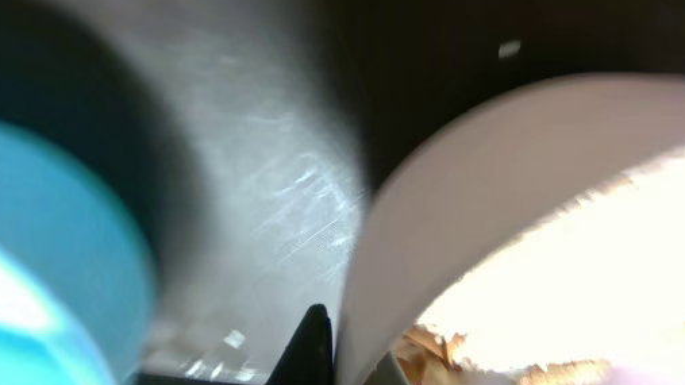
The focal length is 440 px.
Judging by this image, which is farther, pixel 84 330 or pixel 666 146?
pixel 84 330

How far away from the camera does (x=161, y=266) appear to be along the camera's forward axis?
0.14m

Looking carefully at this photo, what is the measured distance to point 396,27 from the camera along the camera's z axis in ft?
0.32

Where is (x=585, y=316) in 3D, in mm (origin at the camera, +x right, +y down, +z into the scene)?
(72, 37, 132)

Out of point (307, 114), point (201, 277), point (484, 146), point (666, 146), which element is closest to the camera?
point (666, 146)

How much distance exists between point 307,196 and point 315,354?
56mm

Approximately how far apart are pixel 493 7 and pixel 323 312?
74 millimetres

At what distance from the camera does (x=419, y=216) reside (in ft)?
0.27

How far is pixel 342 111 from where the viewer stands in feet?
0.35

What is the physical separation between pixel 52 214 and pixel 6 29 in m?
0.05

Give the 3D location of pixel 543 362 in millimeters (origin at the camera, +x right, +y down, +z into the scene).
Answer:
(63, 54, 140)

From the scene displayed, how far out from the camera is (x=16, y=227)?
0.298 feet

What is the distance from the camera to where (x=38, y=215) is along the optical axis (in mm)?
98

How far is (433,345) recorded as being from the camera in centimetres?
13.3

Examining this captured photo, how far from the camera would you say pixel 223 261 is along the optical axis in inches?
5.32

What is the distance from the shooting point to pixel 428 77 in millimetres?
102

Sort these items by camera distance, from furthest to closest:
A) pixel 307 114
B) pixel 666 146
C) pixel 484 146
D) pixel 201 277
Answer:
1. pixel 201 277
2. pixel 307 114
3. pixel 484 146
4. pixel 666 146

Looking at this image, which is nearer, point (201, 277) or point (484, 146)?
point (484, 146)

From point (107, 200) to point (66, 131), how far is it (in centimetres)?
2.1

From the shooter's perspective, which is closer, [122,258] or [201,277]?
[122,258]

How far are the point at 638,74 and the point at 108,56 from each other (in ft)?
0.41

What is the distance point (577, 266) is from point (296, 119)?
8.7 cm

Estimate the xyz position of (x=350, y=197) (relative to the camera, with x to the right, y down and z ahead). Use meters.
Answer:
(0.002, 0.001, 0.121)
